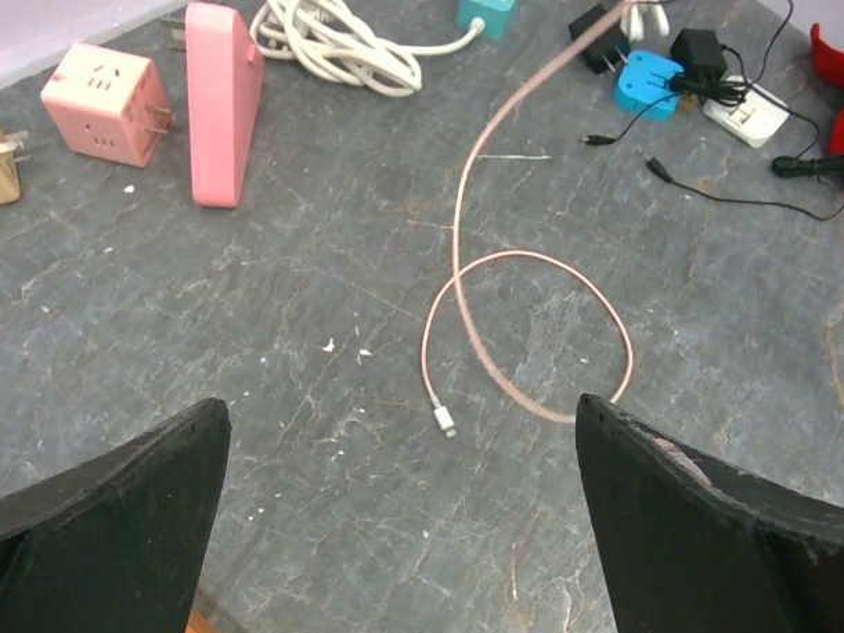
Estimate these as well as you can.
If someone wants to set a spoon beside the pink plastic socket block at <103, 96> on the side opposite the gripper, which side, left or right, in the camera's view should they use? Answer: Left
Judging by the camera image, is 'the gripper is not to the right of the pink plastic socket block at <103, 96>' false or true? Answer: False
